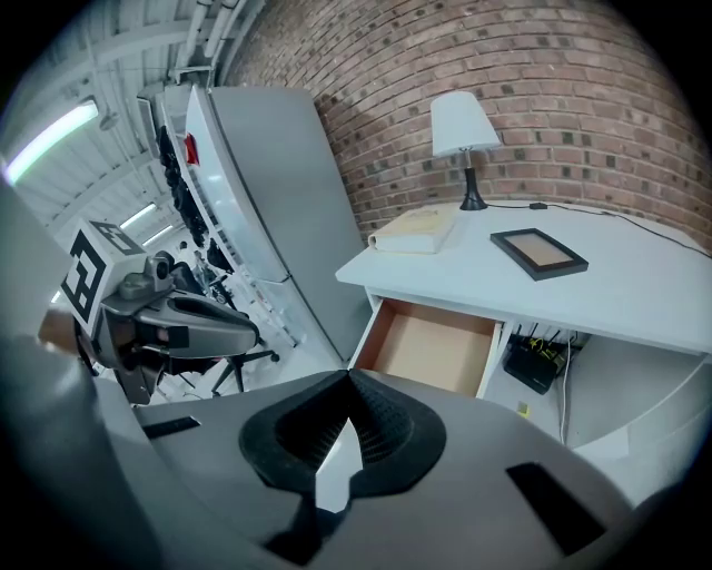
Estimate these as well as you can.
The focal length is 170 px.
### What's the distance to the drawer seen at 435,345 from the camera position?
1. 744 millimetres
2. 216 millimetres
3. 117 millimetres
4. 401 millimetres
4

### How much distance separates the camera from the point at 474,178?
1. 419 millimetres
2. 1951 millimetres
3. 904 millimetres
1

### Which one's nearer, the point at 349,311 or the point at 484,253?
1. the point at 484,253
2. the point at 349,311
1

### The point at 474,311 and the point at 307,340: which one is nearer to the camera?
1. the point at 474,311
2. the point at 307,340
1

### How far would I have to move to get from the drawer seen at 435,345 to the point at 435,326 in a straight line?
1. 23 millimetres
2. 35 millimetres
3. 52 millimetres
3

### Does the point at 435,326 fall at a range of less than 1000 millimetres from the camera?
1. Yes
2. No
1

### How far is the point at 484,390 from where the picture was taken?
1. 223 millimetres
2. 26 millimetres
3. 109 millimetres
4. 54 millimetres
1

